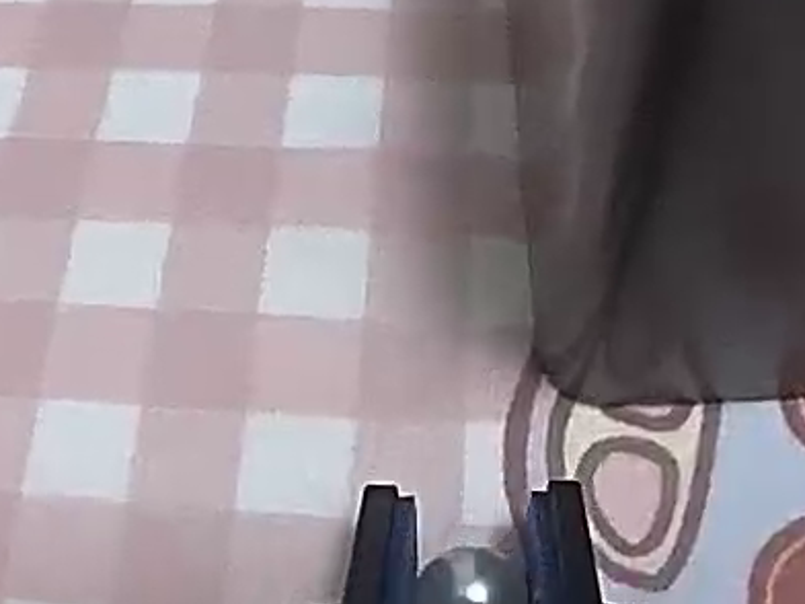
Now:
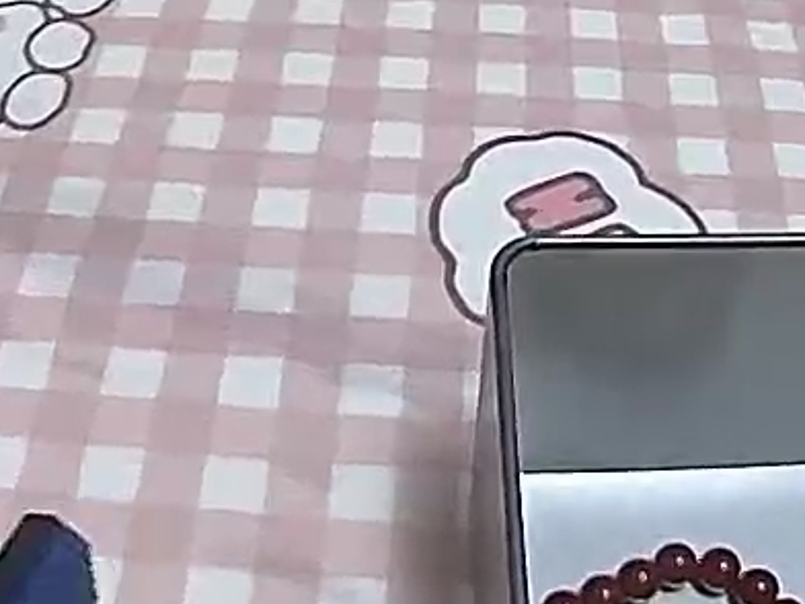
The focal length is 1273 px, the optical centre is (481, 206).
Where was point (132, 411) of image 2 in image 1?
out of view
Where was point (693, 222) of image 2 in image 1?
out of view
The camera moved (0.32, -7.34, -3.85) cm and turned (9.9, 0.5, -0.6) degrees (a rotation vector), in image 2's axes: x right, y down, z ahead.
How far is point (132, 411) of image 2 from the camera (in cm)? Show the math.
In image 1: out of view, so can't triangulate
Depth: about 24.5 cm
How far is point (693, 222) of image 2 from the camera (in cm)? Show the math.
In image 1: out of view, so can't triangulate
Depth: about 28.9 cm
